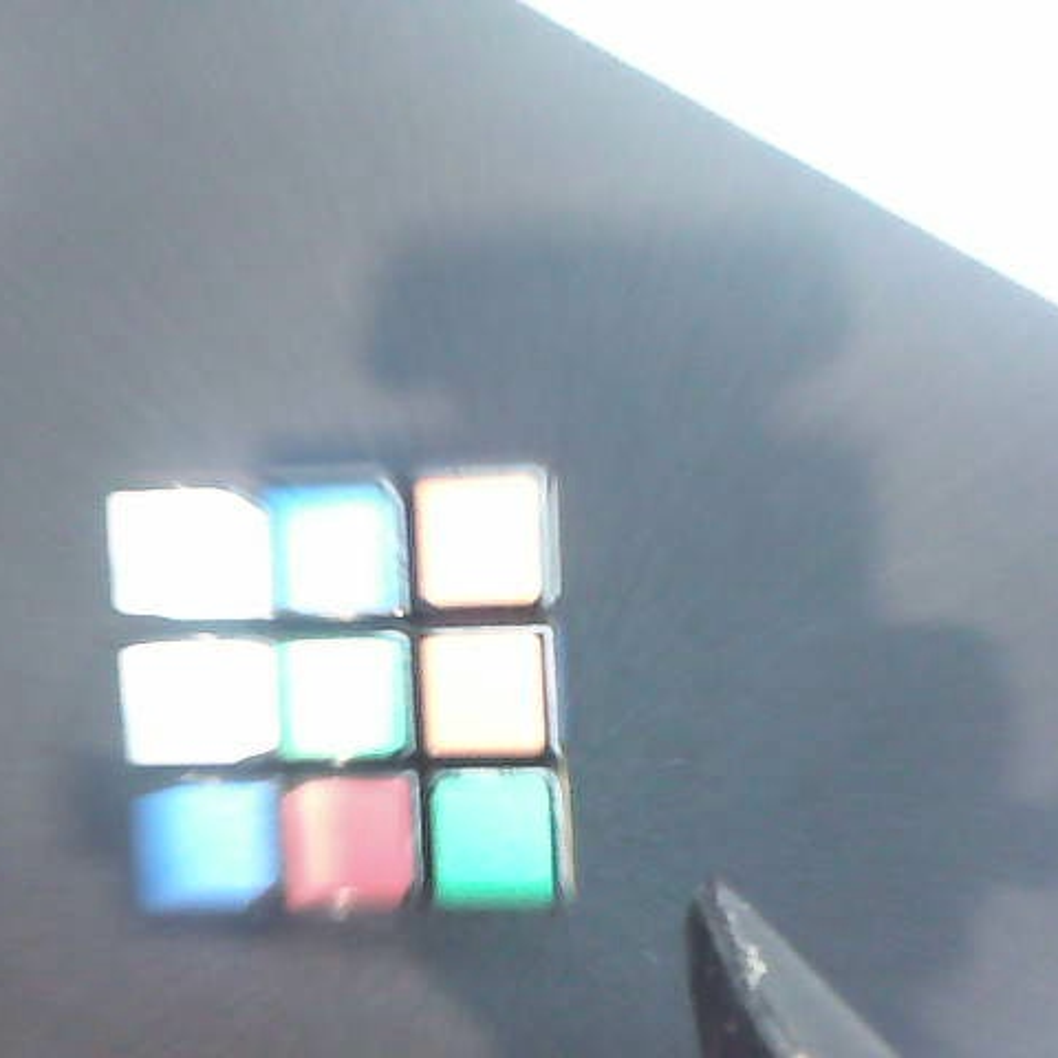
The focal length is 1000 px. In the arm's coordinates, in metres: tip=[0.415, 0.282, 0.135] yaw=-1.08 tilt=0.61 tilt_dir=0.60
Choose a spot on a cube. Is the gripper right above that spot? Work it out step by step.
Cube: at (340, 691)
Spot straight below the gripper: (385, 814)
Gap right in the image: about -0.007 m
Gap up in the image: about 0.017 m
Image right, in the arm's axes = (cos(yaw), sin(yaw)) = (cos(-1.08), sin(-1.08)) = (0.471, -0.882)
Image up, in the arm's axes = (-sin(yaw), cos(yaw)) = (0.882, 0.471)
Move = gap right * image right + gap up * image up = -0.007 * (0.471, -0.882) + 0.017 * (0.882, 0.471) = (0.012, 0.014) m
Goal = tip + move = (0.415, 0.282) + (0.012, 0.014) = (0.427, 0.296) m
Distance to move = sqrt(0.012^2 + 0.014^2) = 0.018 m
Lined up (within 0.02 m)? 0.018 < 0.02, so yes
